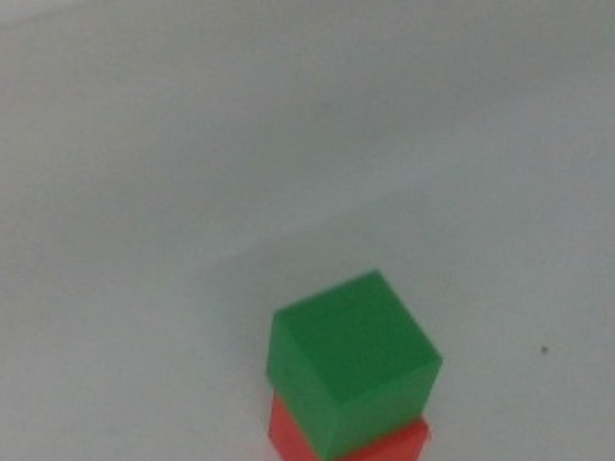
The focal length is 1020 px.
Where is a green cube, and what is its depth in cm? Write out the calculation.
Pixel: (356, 360)
Edge pixels: (317, 293), (388, 435)
Span in pixels = √((388 - 317)² + (435 - 293)²) = 159 px
Real span ≈ 6.6 cm
Depth = focal length × real span / span in pixels = 1020 × 6.6 / 159 = 42.3 cm
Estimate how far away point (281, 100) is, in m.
0.606
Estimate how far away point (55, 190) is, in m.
0.550
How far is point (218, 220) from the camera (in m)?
0.550
